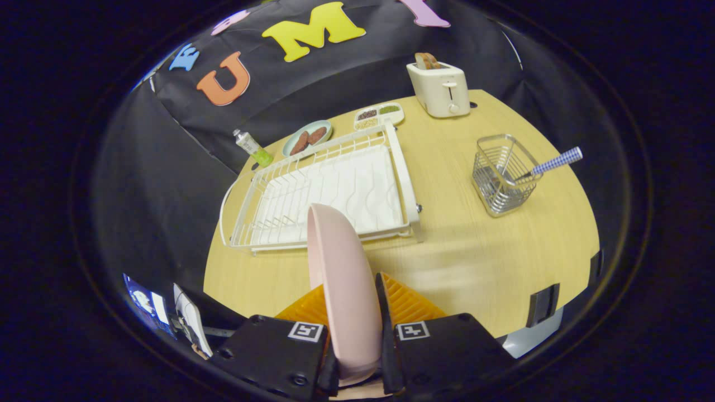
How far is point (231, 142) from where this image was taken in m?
0.717

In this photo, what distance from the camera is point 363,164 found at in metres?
0.388

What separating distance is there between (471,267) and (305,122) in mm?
837

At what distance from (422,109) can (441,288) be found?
547mm

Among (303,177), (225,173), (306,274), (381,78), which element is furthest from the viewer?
(225,173)

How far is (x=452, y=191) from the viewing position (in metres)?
0.278

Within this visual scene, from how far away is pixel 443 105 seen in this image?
0.349 meters

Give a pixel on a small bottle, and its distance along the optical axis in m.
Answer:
(252, 148), 0.517 m

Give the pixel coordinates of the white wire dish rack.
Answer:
(329,190)

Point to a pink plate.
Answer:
(341,278)

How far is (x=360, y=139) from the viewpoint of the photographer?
0.455 metres

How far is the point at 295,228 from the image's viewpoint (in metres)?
0.356

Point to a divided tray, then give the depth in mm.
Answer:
(379, 114), 498 mm

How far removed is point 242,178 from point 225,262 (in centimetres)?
44.1

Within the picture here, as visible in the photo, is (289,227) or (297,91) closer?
(289,227)

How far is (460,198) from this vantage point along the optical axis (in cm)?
26.5

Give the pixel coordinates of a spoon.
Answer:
(550, 163)

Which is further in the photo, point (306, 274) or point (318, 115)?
point (318, 115)

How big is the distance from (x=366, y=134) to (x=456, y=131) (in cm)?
22.3

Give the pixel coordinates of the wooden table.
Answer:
(475, 251)

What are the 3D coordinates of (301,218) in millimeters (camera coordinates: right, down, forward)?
(-128, 30, 365)

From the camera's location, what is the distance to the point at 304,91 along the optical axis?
0.567 meters

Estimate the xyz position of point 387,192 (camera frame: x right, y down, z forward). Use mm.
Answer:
(44, -27, 322)
